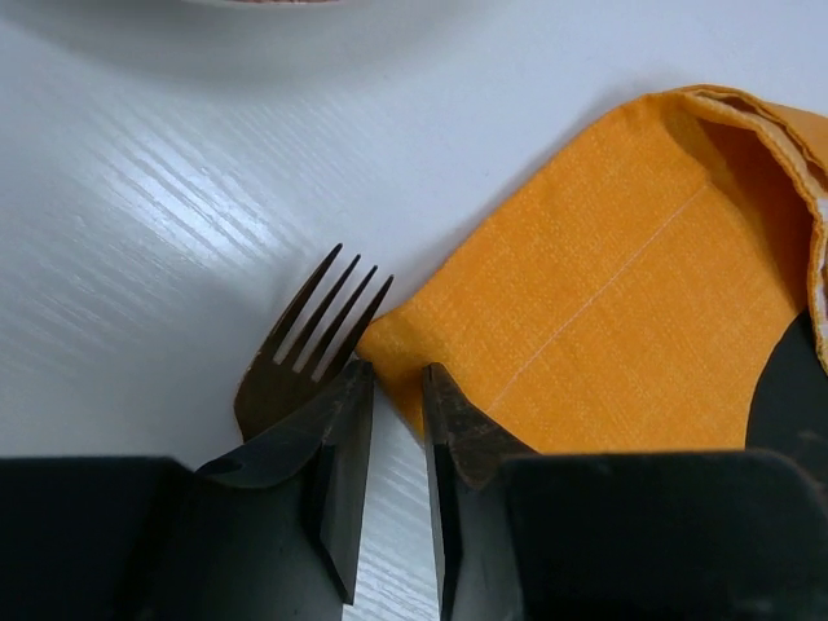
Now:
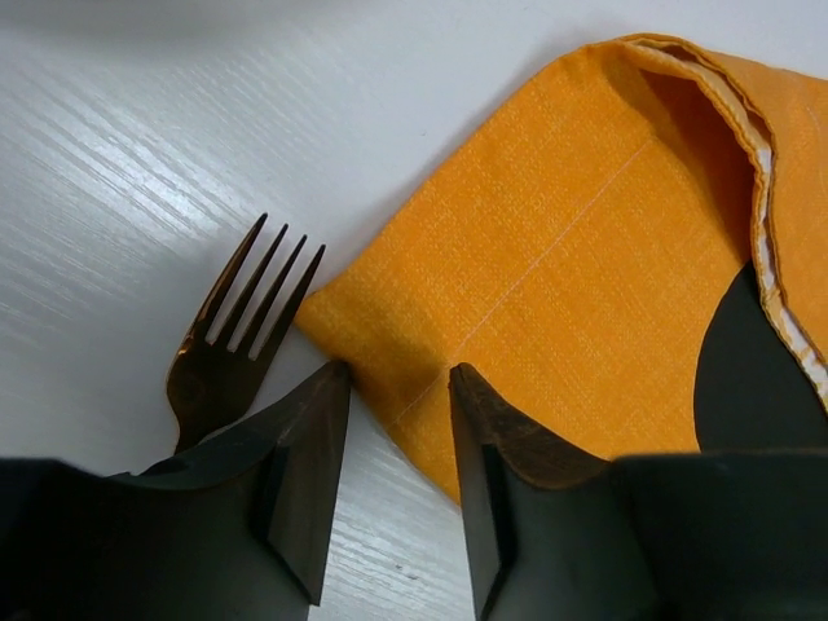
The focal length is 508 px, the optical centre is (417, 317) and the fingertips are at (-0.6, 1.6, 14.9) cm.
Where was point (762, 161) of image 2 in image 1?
[822, 210]
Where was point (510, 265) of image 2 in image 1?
[564, 302]
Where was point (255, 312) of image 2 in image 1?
[321, 336]
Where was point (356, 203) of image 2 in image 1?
[421, 237]
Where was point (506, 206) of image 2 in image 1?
[563, 245]
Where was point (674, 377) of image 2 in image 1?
[725, 422]
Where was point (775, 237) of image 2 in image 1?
out of view
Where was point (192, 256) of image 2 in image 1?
[265, 281]
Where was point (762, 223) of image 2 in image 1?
[820, 271]
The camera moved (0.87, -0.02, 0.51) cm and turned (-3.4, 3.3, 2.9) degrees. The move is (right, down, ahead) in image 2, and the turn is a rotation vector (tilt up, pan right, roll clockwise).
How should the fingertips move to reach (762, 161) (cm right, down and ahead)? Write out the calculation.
Same point in image 1: (822, 210)
Lens distortion: small, but the point shifts too little to triangulate reliably
Depth by eye ≈ 18.1 cm
Right of the camera ≈ 12.5 cm
Down from the camera ≈ -5.7 cm
Offset = (right, down, depth) − fingertips = (12.5, -5.7, 18.1) − (-0.6, 1.6, 14.9) = (13.1, -7.3, 3.2) cm
Between the fingers? no
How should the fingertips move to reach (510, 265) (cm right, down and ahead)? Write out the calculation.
Same point in image 1: (564, 302)
Lens distortion: small
Corrected for the turn = (564, 302) rotated by (3.4, -3.3, -2.9) degrees = (532, 266)
Shift in x = 532 − 510 = 22 px
Pixels from centre = 532 − 417 = 115 px
Depth = (focal length × move right − pixels from centre × move ahead) ÷ shift = (508 × 0.87 − 115 × 0.51) ÷ 22 = (441.96 − 58.65) ÷ 22 = 383.31 ÷ 22 = 17.4 cm
Right of the camera = (x − centre x) × depth ÷ focal length = (510 − 417) × 17.4 ÷ 508 = 3.2 cm
Down from the camera = (y − centre y) × depth ÷ focal length = (265 − 317) × 17.4 ÷ 508 = -1.8 cm
Offset = (right, down, depth) − fingertips = (3.2, -1.8, 17.4) − (-0.6, 1.6, 14.9) = (3.8, -3.4, 2.5) cm
Between the fingers? no
